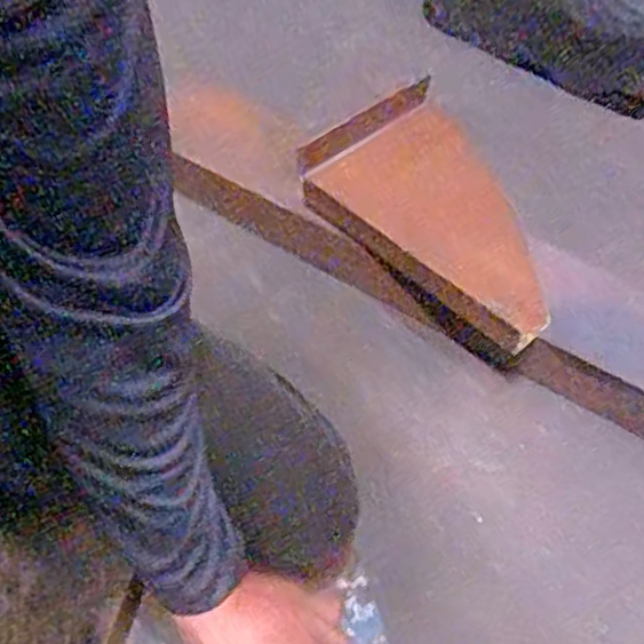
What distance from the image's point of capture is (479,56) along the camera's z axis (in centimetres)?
121.7

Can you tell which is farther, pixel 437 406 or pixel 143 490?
pixel 437 406

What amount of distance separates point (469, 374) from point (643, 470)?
0.198 metres

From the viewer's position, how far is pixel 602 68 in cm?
111.8

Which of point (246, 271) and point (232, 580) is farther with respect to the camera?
point (246, 271)

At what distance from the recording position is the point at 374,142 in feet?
2.813

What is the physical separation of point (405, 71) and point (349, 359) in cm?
57.7

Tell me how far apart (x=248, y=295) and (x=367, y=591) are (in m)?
0.358

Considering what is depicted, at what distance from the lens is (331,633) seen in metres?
0.550

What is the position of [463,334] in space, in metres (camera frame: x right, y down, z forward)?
(0.146, 0.014, 0.769)

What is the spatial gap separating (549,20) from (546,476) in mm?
757

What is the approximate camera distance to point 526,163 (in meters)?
1.140

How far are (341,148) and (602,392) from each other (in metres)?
0.384

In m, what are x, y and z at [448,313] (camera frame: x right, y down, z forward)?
(0.127, -0.007, 0.748)

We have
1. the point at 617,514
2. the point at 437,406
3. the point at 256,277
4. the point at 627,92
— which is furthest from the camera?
the point at 627,92

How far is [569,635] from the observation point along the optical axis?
60.7cm

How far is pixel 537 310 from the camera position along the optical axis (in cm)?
75.1

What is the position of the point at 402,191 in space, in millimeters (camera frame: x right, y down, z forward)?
(87, -140, 830)

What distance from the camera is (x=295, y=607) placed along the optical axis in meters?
0.544

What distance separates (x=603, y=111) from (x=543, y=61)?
128mm

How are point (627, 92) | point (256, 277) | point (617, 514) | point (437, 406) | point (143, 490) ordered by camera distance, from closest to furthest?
point (143, 490)
point (617, 514)
point (437, 406)
point (256, 277)
point (627, 92)

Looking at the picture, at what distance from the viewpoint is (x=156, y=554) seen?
0.476 metres

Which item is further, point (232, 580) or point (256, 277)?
point (256, 277)
